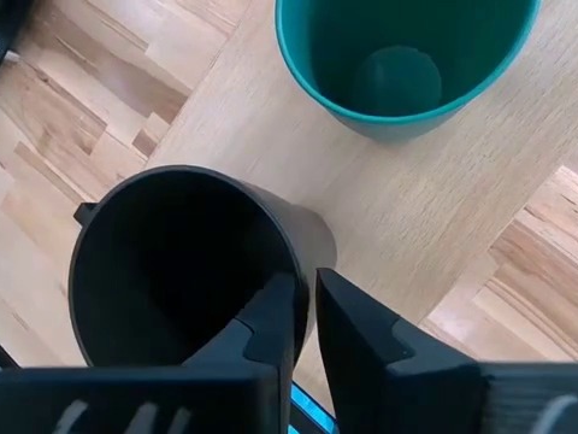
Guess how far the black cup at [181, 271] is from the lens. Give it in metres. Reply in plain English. The depth of the black cup at [181, 271] is 0.171 m.
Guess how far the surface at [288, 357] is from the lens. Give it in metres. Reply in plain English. The depth of the surface at [288, 357] is 0.071 m.
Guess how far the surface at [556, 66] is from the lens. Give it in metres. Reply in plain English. The depth of the surface at [556, 66] is 0.204 m.
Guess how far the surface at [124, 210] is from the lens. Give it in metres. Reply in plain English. The depth of the surface at [124, 210] is 0.130 m.
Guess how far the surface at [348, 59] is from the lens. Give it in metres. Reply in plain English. The depth of the surface at [348, 59] is 0.218 m.
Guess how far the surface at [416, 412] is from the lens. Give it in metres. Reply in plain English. The depth of the surface at [416, 412] is 0.051 m.
